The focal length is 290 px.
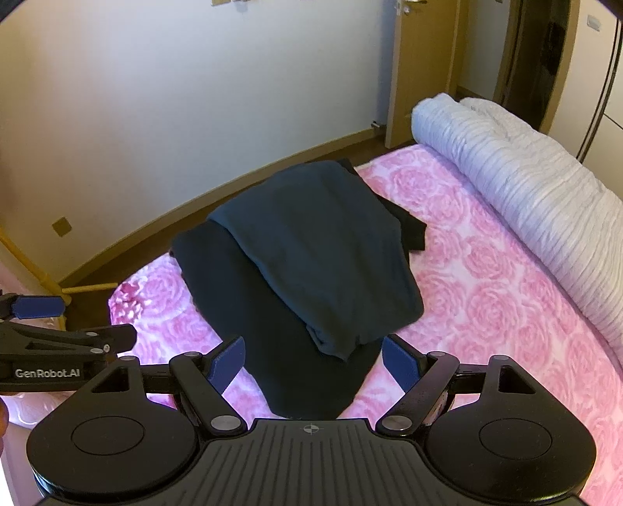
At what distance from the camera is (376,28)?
1074 mm

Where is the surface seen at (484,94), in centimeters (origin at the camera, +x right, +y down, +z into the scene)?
(171.0, -173.4, 213.5)

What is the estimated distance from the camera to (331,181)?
1.802 ft

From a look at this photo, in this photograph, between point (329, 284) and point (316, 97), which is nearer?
point (329, 284)

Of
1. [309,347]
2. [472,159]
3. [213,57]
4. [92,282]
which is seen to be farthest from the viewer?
[92,282]

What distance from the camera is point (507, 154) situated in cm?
52.3

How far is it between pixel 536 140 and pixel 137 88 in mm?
1378

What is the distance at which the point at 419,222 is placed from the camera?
540 millimetres

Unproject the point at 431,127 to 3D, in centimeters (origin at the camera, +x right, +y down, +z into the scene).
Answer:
(31.9, -37.9, 67.1)

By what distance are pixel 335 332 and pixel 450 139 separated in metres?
0.567

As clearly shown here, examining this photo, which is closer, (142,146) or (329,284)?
(329,284)

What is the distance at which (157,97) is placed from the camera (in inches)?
33.37

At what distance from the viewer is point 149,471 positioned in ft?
0.120

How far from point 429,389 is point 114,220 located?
1.407 m

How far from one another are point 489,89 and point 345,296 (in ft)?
9.669

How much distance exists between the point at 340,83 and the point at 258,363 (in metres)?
1.400

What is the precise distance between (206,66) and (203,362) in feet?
3.887

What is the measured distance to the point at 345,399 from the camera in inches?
14.30

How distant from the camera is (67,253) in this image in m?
1.009

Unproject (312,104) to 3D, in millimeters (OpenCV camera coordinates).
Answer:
(-4, -806, 1269)

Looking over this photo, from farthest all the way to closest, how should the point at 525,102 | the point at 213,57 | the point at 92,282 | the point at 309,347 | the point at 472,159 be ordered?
the point at 525,102, the point at 92,282, the point at 213,57, the point at 472,159, the point at 309,347

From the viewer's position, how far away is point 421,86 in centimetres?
136.4

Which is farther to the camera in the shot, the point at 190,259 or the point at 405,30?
the point at 405,30
